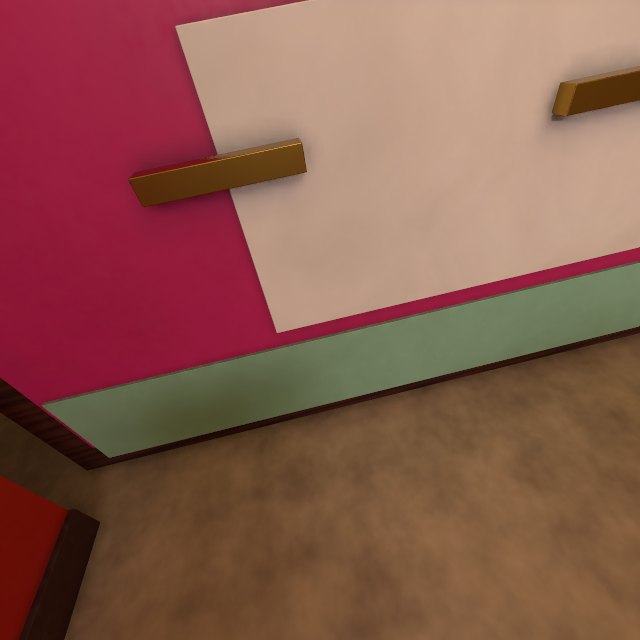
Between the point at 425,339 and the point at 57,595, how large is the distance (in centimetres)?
124.3

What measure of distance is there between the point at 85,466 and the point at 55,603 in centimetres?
43.1

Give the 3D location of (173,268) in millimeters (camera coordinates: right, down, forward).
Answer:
(-323, -114, 696)

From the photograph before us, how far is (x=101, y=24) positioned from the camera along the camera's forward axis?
444mm

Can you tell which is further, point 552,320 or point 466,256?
point 552,320

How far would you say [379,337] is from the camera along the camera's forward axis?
0.944 metres

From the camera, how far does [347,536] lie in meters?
0.913

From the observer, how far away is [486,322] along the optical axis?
99.0cm

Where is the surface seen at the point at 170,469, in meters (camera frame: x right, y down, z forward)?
(-0.543, 0.543, 1.146)

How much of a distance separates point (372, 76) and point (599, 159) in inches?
22.30

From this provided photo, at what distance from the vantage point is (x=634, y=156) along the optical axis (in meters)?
0.717

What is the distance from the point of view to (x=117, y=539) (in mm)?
998

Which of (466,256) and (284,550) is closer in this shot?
(466,256)

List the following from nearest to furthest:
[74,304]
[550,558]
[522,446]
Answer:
[74,304] < [550,558] < [522,446]

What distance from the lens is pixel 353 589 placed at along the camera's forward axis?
2.705ft

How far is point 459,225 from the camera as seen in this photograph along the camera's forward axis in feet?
2.454

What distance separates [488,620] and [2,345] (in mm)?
1317

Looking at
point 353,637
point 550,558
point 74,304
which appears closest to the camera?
point 74,304

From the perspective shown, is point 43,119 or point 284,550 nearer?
point 43,119

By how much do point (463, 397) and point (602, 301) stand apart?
0.543 meters

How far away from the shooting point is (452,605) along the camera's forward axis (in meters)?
0.775

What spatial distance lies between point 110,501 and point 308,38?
4.632ft

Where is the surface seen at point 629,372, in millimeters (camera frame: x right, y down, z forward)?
(1141, 194, 1163)
